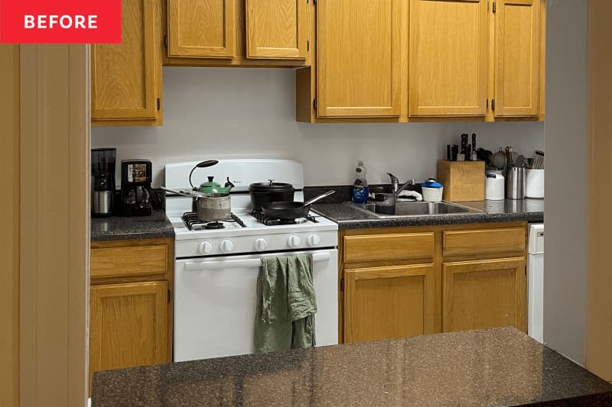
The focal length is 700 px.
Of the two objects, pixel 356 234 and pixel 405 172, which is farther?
pixel 405 172

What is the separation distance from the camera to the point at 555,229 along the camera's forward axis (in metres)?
1.37

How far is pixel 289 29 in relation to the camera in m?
3.39

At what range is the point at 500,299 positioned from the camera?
11.6 ft

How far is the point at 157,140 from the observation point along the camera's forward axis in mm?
3627

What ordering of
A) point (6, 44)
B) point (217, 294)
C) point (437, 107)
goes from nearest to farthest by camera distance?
point (6, 44), point (217, 294), point (437, 107)

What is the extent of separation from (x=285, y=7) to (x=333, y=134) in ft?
2.66

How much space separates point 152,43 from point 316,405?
2495 mm

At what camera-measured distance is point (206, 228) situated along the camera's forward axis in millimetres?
3162

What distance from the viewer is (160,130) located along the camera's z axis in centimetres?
362

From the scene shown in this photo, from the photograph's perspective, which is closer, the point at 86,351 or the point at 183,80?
the point at 86,351

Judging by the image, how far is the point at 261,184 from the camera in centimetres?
362

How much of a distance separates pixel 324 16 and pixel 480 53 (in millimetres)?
899

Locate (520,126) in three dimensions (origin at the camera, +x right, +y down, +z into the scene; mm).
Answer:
(1294, -466, 4199)

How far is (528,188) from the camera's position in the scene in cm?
400

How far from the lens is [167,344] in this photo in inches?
123

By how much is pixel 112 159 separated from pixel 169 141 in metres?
0.36

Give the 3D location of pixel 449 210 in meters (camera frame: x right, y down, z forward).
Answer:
(0.78, 0.04, 3.79)

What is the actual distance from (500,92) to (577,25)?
259 centimetres

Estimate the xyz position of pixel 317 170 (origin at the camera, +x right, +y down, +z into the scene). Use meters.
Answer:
(0.07, -0.18, 3.91)

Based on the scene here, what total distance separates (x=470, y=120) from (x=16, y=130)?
3167 mm

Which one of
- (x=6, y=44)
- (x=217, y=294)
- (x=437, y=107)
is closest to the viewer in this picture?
(x=6, y=44)

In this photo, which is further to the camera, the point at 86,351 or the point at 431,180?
the point at 431,180
